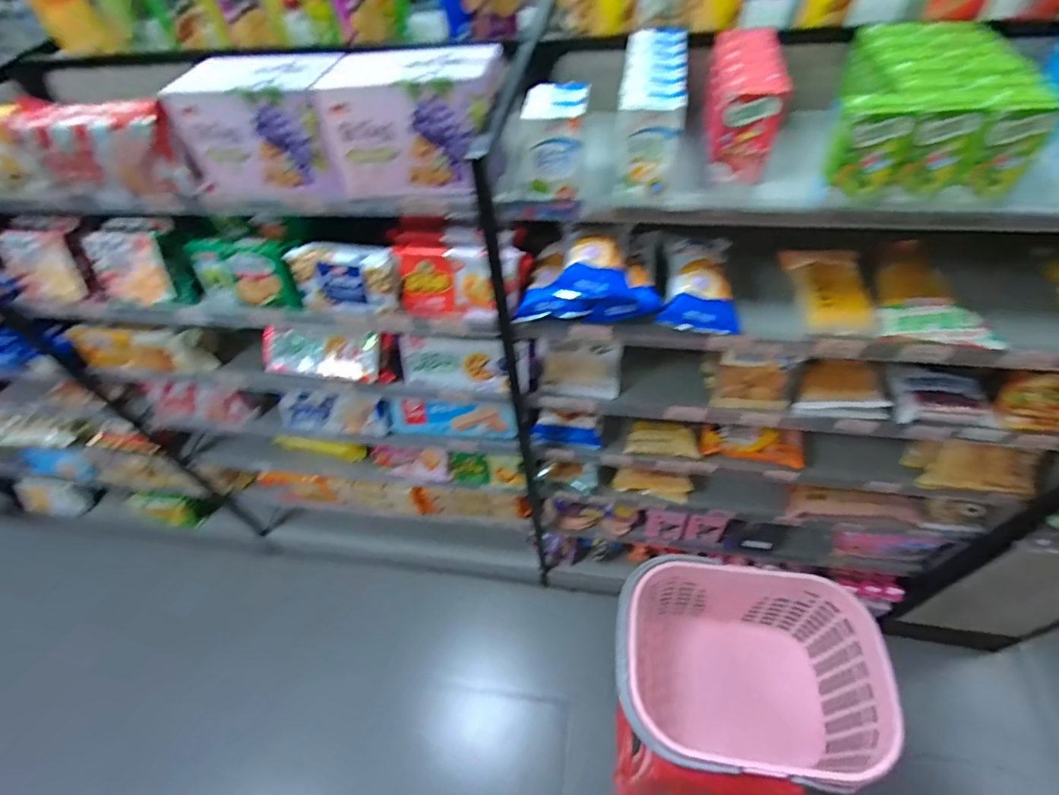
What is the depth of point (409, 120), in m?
0.612
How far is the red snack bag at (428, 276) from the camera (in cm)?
76.9
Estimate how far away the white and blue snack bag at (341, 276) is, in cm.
78.7
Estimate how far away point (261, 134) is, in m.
0.649
